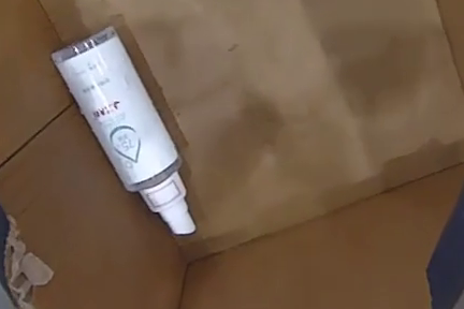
(1) How long is the white spray bottle at (x=124, y=124), measured along its longest visible side?
[A] 7 cm
[B] 14 cm
Solution: [B]
(2) Verify: width of the white spray bottle at (x=124, y=124) > 5.4 cm?
[A] Yes
[B] No
Solution: [B]
